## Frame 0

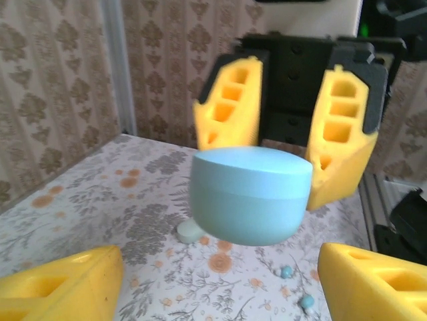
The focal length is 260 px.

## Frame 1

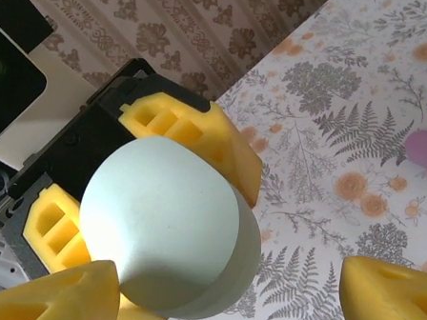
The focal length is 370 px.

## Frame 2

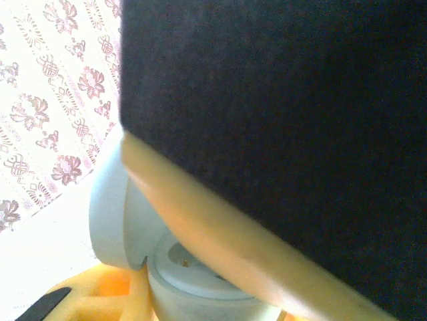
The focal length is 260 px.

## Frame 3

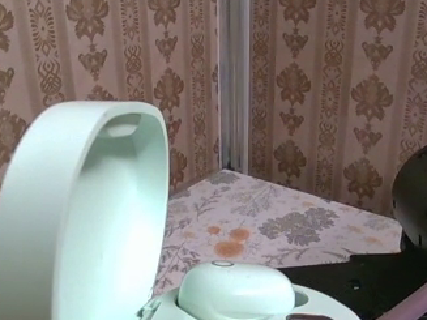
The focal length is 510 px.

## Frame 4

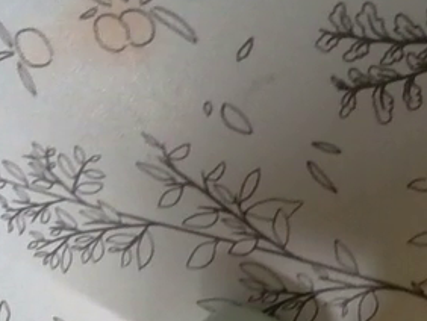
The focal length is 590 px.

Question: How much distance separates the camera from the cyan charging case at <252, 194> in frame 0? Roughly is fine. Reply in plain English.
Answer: Approximately 7 cm.

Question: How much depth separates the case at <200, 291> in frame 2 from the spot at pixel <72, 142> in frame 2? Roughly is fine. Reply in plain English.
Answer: Estimated 50 cm.

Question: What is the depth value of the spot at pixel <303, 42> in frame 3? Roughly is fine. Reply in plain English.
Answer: 83 cm from the camera.

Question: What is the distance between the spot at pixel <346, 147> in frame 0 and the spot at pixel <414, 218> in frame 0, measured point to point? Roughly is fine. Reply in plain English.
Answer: That's roughly 37 cm.

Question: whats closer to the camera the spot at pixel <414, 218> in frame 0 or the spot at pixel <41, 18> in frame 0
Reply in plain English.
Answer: Should be the spot at pixel <414, 218> in frame 0.

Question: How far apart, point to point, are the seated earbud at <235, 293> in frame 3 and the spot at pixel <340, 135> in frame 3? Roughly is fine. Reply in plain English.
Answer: It comes to 78 cm.

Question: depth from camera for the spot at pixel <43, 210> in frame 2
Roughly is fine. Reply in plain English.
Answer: Close to 49 cm.

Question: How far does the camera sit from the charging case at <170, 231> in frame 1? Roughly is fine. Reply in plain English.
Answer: 10 cm from the camera.

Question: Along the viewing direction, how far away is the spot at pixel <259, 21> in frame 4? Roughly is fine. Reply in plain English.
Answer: That's 8 cm.

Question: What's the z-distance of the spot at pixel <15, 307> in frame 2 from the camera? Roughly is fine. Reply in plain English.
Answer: Close to 34 cm.

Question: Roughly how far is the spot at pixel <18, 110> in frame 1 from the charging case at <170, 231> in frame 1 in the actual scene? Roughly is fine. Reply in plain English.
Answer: Approximately 9 cm.

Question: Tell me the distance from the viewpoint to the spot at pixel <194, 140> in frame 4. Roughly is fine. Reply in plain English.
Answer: Looks like 8 cm.

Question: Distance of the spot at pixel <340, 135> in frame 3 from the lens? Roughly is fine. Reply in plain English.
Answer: I'd say 84 cm.

